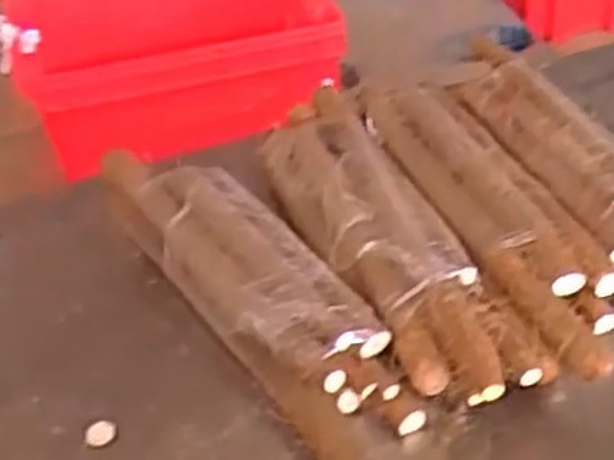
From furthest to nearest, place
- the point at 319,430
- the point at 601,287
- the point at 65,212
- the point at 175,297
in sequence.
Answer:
1. the point at 65,212
2. the point at 175,297
3. the point at 601,287
4. the point at 319,430

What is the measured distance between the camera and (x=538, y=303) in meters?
0.652

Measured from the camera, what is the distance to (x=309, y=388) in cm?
61.3

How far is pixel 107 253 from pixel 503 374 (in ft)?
1.205

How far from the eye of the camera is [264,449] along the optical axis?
2.112 ft

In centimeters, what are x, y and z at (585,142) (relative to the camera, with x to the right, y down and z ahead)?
(23.2, -7.3, 76.6)

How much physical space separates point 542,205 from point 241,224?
0.238 m

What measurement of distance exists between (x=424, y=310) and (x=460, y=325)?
0.030 metres

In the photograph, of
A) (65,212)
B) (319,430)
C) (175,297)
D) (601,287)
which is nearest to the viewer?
(319,430)

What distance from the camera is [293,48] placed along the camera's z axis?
185.6 centimetres

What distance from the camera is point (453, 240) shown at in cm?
69.7

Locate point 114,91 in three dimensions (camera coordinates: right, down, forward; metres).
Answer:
(-0.357, -0.254, 1.849)

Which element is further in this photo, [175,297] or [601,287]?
[175,297]

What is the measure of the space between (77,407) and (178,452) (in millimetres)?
84

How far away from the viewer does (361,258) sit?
70.3 cm

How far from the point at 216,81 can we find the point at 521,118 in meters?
1.120

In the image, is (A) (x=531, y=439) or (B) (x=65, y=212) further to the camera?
(B) (x=65, y=212)

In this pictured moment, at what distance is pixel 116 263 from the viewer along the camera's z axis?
0.802 metres

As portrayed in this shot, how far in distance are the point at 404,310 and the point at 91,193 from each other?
0.320 meters

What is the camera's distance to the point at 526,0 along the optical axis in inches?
109.44

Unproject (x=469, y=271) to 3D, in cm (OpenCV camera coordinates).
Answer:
(11.9, 3.0, 67.2)

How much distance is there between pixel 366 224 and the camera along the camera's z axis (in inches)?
28.02
